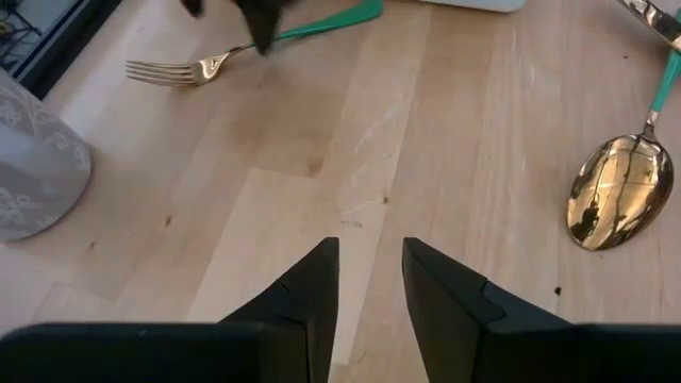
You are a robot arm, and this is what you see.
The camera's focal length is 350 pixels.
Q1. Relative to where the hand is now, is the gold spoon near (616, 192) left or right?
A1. Right, that's it.

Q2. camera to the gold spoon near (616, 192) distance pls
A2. Roughly 17.6 centimeters from the viewpoint.

